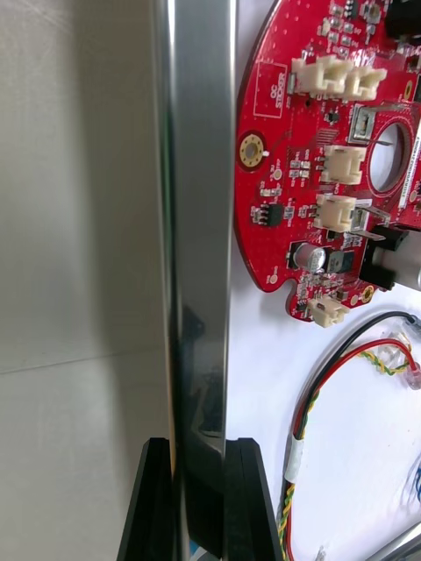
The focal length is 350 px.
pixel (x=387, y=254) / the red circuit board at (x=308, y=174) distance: 0.04 meters
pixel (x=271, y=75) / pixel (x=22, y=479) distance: 0.15 meters
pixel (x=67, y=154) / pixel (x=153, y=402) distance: 0.09 meters
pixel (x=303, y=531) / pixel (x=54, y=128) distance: 0.26 meters
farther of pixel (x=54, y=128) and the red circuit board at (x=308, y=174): The red circuit board at (x=308, y=174)
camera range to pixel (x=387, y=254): 0.13 meters
